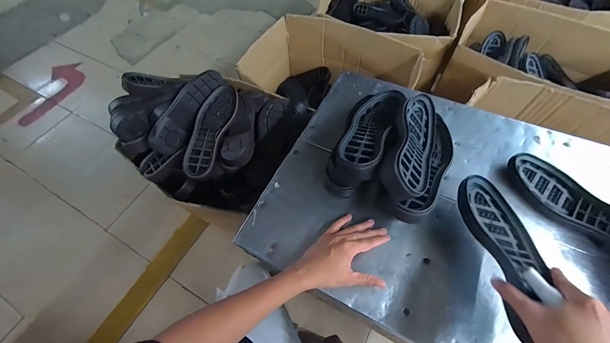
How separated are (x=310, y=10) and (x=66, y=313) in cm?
212.5

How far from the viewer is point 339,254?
0.39 meters

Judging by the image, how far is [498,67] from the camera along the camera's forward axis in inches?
35.19

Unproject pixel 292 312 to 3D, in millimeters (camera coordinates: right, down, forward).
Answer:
(-49, 542, 998)

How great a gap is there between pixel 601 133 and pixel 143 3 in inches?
110.40

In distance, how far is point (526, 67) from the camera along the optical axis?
1014mm

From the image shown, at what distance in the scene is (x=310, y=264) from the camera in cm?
38.9

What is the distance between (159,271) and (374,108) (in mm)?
1079

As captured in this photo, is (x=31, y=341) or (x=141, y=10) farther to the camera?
(x=141, y=10)

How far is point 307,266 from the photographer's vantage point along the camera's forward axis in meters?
0.39

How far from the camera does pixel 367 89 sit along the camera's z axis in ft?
2.06

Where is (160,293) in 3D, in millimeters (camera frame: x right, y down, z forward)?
(-584, 491, 1051)

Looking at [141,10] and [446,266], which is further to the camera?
[141,10]

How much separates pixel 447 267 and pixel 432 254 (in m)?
0.03

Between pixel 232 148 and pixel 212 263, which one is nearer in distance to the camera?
pixel 232 148

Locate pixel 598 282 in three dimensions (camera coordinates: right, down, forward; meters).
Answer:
(0.461, 0.174, 0.408)

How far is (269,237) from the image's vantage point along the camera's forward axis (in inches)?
17.86

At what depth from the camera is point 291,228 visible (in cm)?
46.1

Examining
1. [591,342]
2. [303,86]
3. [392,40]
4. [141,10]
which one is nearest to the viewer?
[591,342]

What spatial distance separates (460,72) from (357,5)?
603 mm

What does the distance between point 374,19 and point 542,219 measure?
1.20 m

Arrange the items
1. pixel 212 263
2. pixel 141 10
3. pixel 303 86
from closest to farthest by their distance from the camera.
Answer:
1. pixel 212 263
2. pixel 303 86
3. pixel 141 10

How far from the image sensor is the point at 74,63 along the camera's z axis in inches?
83.37
